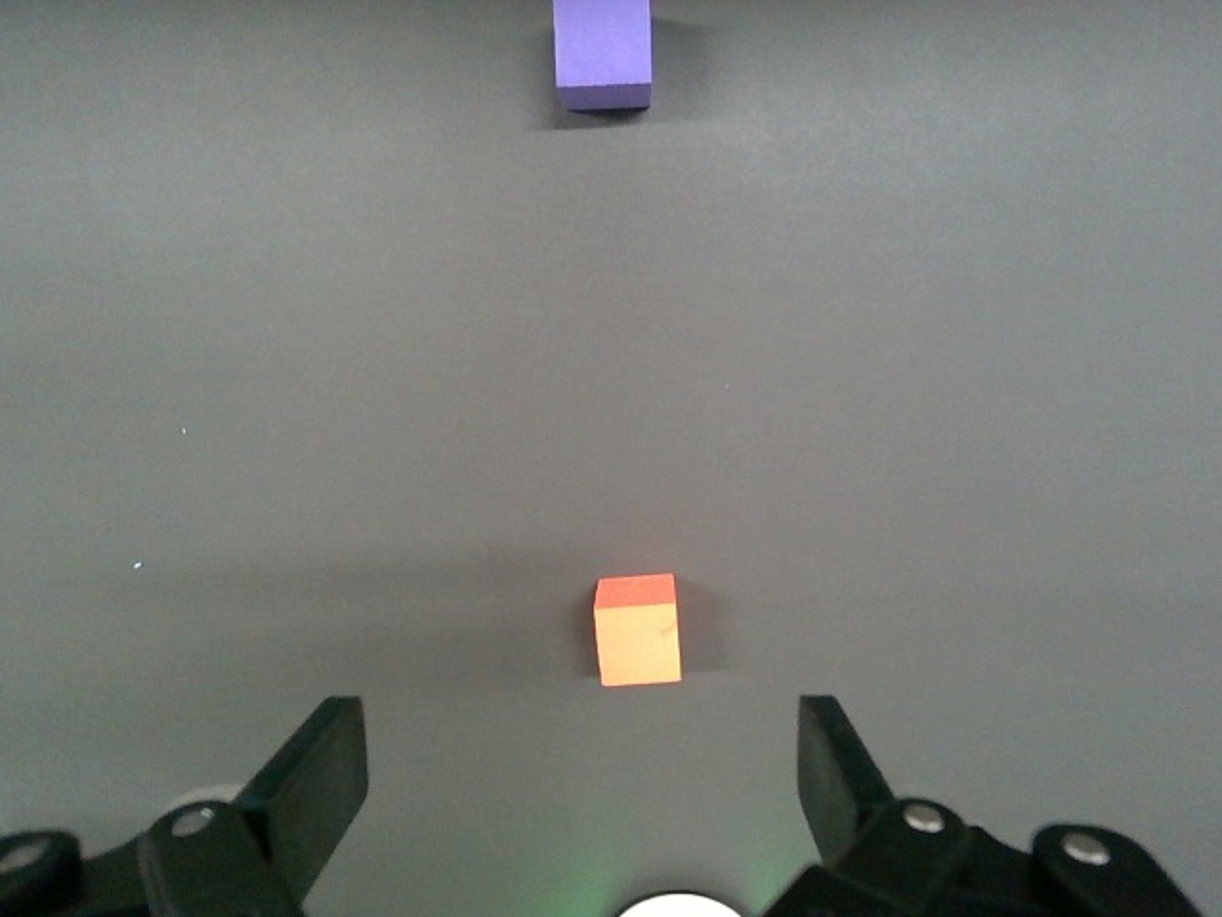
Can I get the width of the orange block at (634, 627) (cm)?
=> 6.4 cm
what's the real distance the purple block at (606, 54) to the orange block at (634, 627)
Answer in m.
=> 0.392 m
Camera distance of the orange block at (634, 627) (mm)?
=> 549 mm
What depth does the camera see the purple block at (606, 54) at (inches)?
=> 18.5 in
